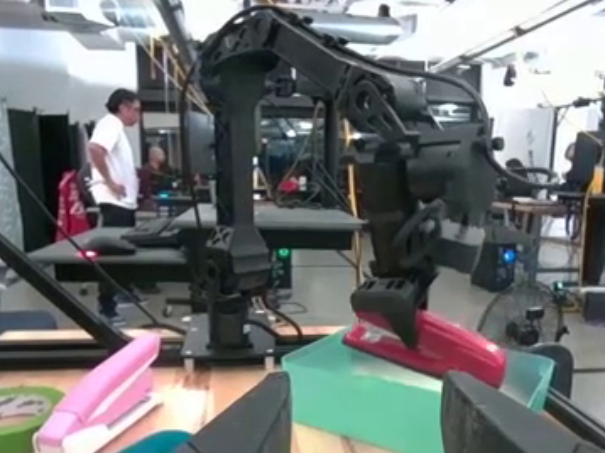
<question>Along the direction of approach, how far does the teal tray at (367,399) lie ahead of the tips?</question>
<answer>14.6 inches forward.</answer>
